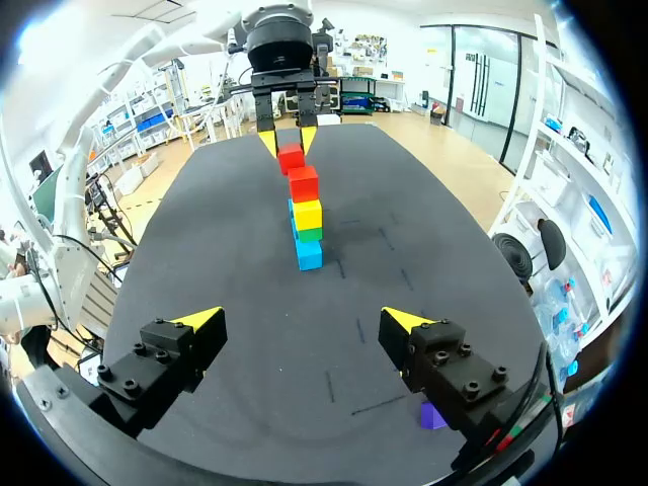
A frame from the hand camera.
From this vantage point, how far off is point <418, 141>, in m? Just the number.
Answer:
2.546
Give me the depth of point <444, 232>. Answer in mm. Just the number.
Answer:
313
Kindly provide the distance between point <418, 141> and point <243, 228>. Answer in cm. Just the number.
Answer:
304.9
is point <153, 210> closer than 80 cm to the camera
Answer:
nope
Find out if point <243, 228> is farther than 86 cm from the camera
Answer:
nope
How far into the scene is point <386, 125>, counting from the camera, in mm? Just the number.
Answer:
3028
